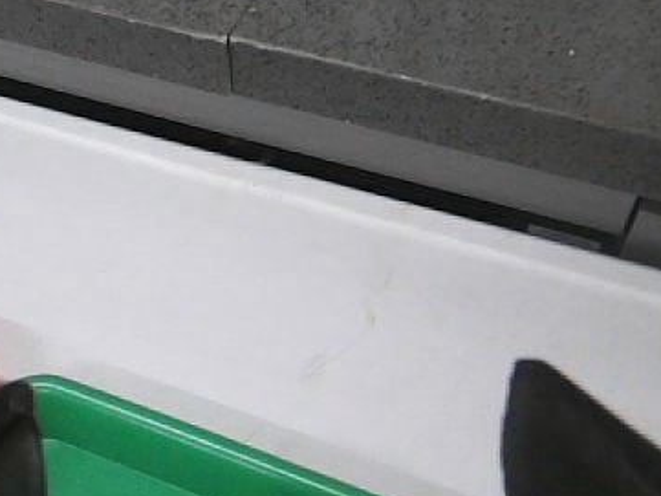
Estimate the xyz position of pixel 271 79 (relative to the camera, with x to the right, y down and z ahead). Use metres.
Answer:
(-0.032, -0.092, 0.485)

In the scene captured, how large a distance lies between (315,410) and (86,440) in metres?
0.11

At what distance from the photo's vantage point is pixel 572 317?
487mm

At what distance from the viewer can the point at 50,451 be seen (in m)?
0.43

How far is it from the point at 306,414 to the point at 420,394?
0.06 metres

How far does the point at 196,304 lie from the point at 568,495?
399 millimetres

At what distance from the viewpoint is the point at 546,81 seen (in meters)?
0.46

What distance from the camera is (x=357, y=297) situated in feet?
1.61

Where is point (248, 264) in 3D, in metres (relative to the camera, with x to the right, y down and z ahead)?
(-0.046, 0.009, 0.503)

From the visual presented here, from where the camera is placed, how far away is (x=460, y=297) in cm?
49.3

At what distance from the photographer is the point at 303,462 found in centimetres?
42.7

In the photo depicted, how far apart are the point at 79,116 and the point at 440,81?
256 millimetres

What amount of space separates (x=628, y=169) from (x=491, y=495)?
169 millimetres

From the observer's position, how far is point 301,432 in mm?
437

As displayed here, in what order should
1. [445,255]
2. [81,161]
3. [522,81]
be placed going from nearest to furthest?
[522,81], [445,255], [81,161]

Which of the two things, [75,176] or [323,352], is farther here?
[75,176]

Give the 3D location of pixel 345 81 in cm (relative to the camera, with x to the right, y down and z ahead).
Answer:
(0.8, -8.7, 47.0)

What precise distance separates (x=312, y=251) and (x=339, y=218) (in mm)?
30

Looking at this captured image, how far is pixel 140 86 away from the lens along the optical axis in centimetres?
54.8

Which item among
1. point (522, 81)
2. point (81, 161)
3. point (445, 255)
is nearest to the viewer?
point (522, 81)

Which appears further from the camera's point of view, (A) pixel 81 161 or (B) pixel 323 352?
(A) pixel 81 161

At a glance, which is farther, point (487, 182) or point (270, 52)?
point (487, 182)

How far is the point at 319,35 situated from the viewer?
47.8cm
